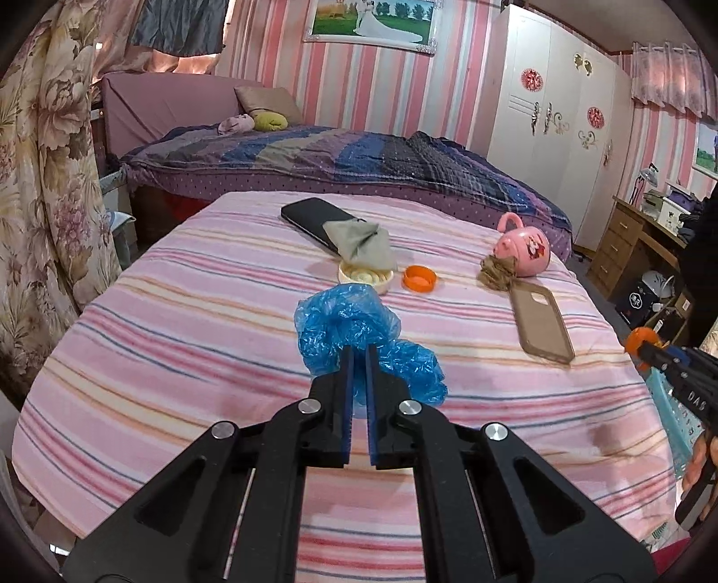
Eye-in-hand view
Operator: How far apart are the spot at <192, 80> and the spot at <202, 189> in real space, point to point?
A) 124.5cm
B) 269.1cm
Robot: A
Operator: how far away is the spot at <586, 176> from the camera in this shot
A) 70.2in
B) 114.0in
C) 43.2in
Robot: A
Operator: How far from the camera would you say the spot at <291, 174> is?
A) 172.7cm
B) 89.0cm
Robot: B
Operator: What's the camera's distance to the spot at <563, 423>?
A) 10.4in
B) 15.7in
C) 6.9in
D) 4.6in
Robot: C
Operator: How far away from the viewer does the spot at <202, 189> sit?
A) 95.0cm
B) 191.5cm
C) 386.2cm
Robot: A
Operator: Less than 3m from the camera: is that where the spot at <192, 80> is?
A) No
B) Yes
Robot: B
